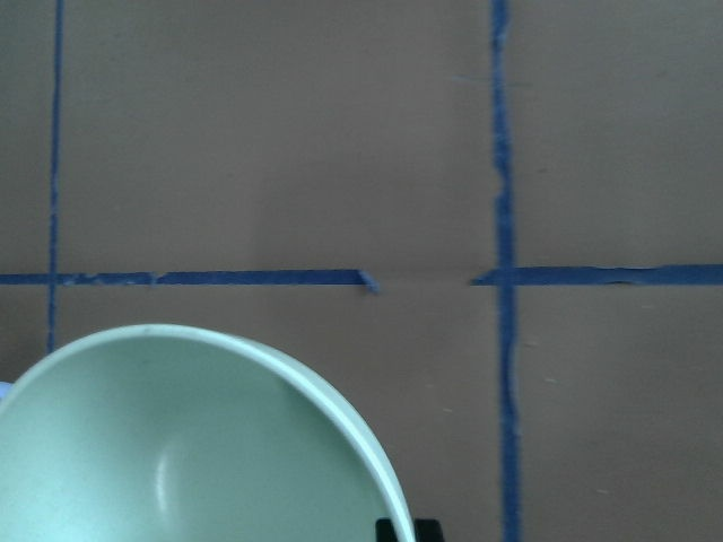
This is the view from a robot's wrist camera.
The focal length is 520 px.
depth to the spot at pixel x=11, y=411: 17.7 cm
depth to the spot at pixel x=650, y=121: 26.4 cm
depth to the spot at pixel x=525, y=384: 28.4 cm
